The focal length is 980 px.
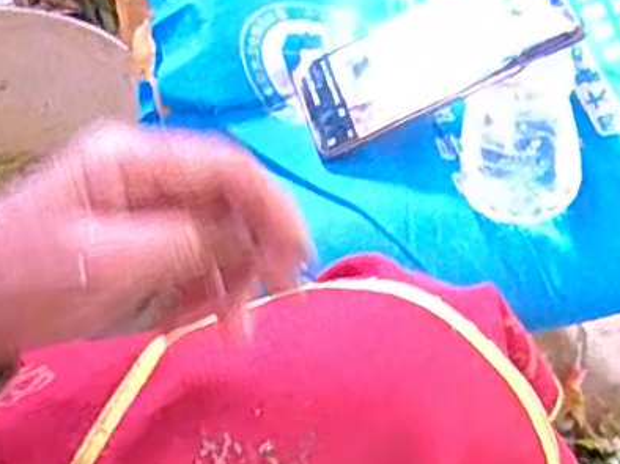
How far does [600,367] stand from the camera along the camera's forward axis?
0.907 metres

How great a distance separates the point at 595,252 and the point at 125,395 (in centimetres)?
28.6

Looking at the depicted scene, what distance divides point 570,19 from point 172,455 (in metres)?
0.320

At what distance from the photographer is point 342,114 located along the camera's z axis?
1.821 ft

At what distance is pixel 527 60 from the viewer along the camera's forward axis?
0.533m

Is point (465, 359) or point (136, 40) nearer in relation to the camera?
point (465, 359)

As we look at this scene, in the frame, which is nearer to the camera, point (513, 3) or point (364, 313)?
point (364, 313)

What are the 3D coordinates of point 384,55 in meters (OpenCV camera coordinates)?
(0.043, -0.102, 0.557)

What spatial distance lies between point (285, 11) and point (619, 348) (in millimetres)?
506

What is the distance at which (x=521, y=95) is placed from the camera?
0.537 meters

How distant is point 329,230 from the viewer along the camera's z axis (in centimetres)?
54.1

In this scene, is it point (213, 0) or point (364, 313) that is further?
point (213, 0)

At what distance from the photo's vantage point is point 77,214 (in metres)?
0.301

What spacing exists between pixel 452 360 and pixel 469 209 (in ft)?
0.551

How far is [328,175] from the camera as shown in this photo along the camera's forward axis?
54.2 centimetres

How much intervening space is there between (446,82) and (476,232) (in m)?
0.085

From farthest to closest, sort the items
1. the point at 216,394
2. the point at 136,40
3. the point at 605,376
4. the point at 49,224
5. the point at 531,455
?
1. the point at 605,376
2. the point at 136,40
3. the point at 531,455
4. the point at 216,394
5. the point at 49,224

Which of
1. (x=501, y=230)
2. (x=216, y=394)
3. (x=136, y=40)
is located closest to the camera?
(x=216, y=394)

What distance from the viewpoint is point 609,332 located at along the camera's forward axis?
93.8 centimetres

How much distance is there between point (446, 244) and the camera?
528 mm

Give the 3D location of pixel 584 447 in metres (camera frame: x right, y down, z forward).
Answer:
(0.237, 0.186, 0.849)

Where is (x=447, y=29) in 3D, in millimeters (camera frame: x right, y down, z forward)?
(78, -115, 545)

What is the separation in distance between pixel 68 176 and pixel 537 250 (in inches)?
12.15
